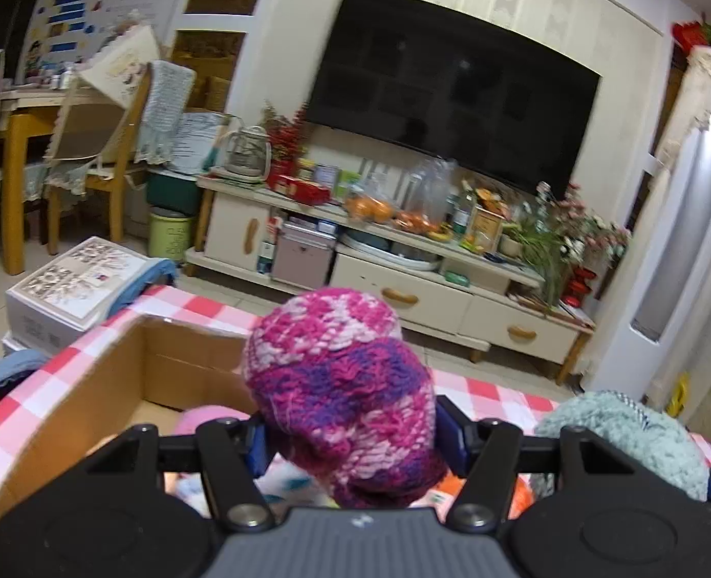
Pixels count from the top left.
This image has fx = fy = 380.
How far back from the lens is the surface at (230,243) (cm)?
Looks like 140 cm.
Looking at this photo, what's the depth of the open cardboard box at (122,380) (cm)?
The open cardboard box at (122,380) sits about 25 cm away.
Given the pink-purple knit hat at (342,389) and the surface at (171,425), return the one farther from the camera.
the surface at (171,425)
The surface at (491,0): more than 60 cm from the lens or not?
Yes.
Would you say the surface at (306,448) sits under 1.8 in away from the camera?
No.
